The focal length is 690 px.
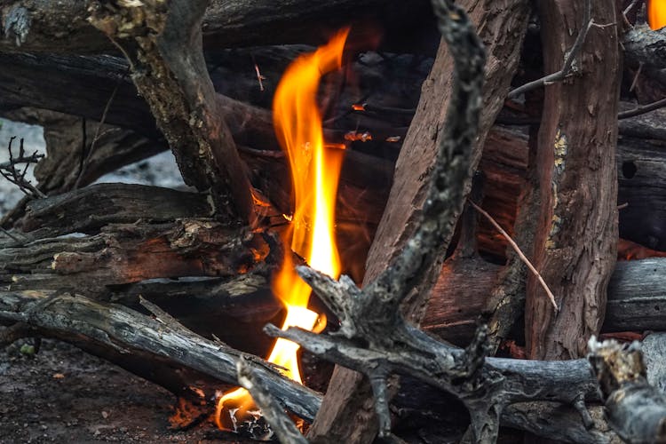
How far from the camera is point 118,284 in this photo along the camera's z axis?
127 inches

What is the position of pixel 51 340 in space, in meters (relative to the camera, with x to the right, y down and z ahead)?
(-1.85, 0.78, 4.55)

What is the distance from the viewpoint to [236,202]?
331 cm

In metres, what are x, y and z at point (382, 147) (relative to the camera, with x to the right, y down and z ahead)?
(0.29, -0.43, 4.01)

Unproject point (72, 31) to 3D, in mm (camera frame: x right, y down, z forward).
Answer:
(-1084, -792, 2879)

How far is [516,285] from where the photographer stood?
3125 millimetres

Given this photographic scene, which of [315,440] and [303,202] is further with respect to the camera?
[303,202]

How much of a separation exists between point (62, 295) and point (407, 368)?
5.89 ft

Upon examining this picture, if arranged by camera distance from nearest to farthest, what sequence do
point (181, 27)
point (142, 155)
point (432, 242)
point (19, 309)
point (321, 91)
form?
point (432, 242) → point (181, 27) → point (19, 309) → point (321, 91) → point (142, 155)

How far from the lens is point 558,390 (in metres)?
2.50

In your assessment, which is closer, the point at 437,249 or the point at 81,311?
the point at 437,249

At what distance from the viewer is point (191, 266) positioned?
11.0ft

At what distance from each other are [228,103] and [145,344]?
1409mm

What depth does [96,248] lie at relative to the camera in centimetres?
321

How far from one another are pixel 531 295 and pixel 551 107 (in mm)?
811

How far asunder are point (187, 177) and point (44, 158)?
2.22 meters

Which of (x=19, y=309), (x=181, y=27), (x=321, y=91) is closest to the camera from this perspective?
(x=181, y=27)

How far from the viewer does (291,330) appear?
2.03 meters

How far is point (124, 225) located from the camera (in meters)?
3.25

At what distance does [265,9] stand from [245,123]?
2.31 feet

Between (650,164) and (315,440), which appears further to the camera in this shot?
(650,164)

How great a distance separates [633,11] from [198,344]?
2.80 metres

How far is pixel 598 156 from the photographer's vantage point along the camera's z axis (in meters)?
2.92
